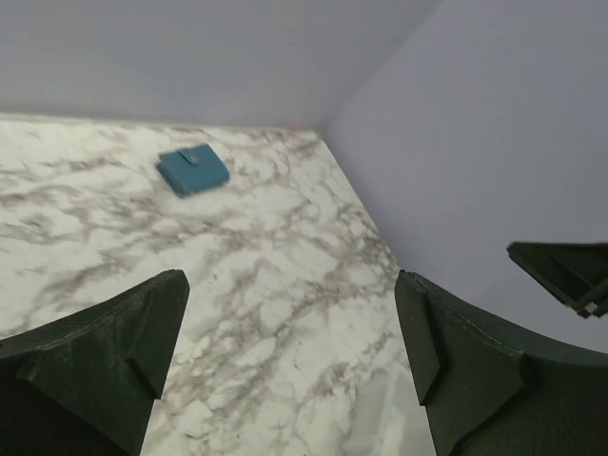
[request] how much further back is the point at x=500, y=296 compared to the point at x=497, y=364
[cm] A rough figure will do. Use a full sentence.
[reply] Taking the point at x=497, y=364 as the reference, the point at x=500, y=296 is farther away by 67 centimetres.
[request] how much further back is the point at x=428, y=346 compared to the point at x=34, y=422
[cm] A rough figure will do. Use a full sentence.
[reply] Taking the point at x=34, y=422 as the reference, the point at x=428, y=346 is farther away by 5 centimetres.
[request] Which object, the point at x=460, y=371 or the point at x=68, y=203, has more distance to the camera? Use a full sentence.
[reply] Seen from the camera, of the point at x=460, y=371 and the point at x=68, y=203 the further one is the point at x=68, y=203.
[request] At what distance from the camera does the point at x=450, y=117 appear in cm? A rough figure will do. Tell me briefly.
[reply] The depth of the point at x=450, y=117 is 76 centimetres.
